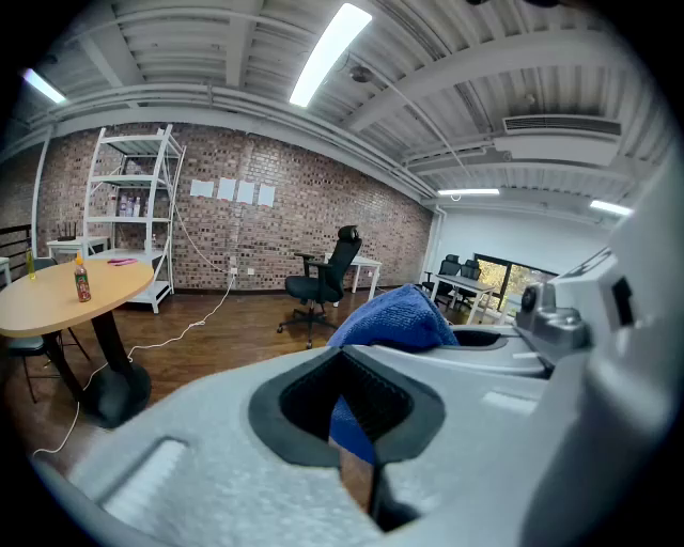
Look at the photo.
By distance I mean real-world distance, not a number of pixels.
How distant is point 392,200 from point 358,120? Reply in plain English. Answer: The direct distance between point 358,120 and point 392,200 works out to 6.7 ft.
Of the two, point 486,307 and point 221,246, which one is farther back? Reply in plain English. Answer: Between point 486,307 and point 221,246, the object deeper in the scene is point 486,307.
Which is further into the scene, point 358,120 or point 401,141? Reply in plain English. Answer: Of point 358,120 and point 401,141, the camera is farther from point 401,141.
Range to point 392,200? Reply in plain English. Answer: The depth of point 392,200 is 11.3 ft.
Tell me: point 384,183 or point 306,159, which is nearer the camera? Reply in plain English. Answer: Of the two, point 384,183 and point 306,159, the one nearest the camera is point 306,159.
